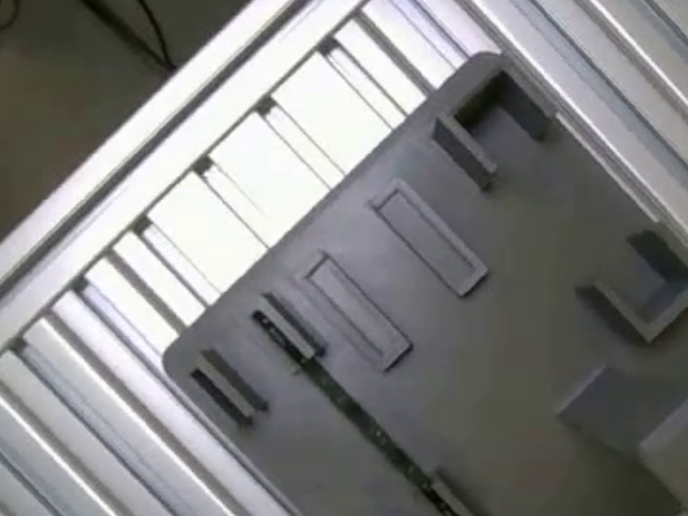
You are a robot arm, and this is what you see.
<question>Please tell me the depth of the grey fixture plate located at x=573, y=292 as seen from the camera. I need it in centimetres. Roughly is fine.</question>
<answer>around 33 cm</answer>
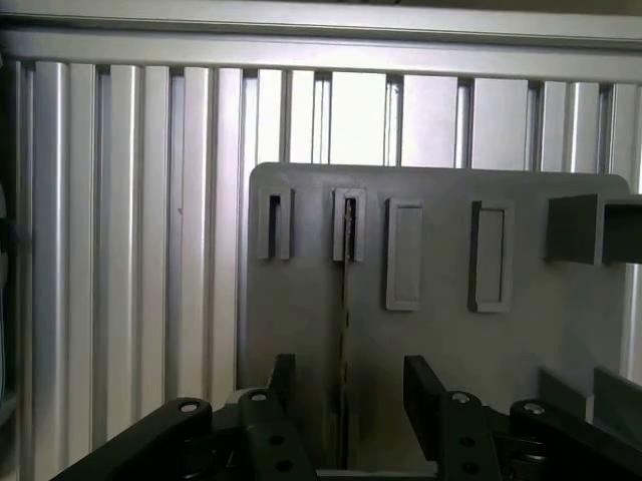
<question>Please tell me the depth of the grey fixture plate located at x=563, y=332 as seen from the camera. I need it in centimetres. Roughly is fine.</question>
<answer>around 21 cm</answer>
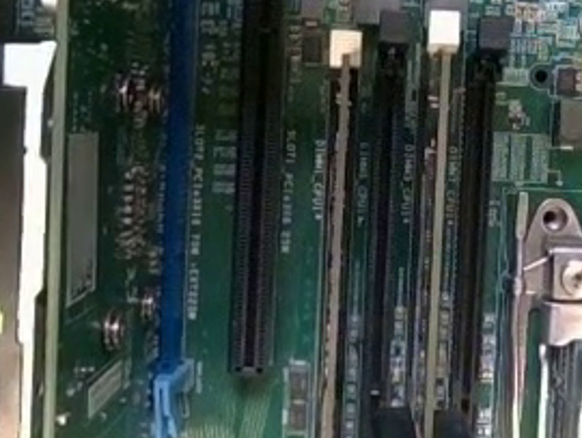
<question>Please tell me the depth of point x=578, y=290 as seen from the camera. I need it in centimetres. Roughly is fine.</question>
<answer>around 19 cm</answer>
